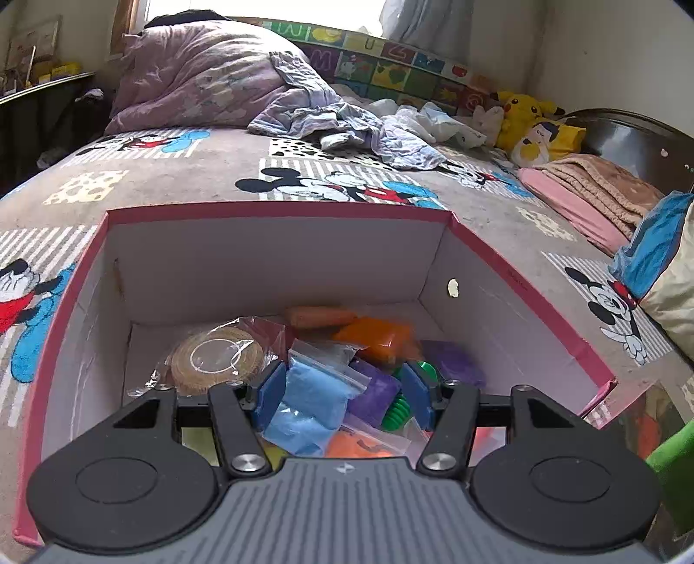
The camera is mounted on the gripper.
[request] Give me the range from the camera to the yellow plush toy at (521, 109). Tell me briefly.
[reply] Maybe 1.324m.
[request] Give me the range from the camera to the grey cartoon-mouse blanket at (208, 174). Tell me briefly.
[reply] Maybe 0.515m.
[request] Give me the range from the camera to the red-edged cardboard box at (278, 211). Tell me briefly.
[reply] Maybe 0.221m.
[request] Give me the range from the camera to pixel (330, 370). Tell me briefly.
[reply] Maybe 0.187m.
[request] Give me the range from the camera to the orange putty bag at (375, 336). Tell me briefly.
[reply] Maybe 0.240m.
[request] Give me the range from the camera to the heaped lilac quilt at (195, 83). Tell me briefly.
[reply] Maybe 0.742m.
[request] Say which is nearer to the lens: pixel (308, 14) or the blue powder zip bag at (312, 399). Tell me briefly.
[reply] The blue powder zip bag at (312, 399) sits closer.
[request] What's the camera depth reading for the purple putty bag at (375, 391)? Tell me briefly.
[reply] About 0.202m from the camera.
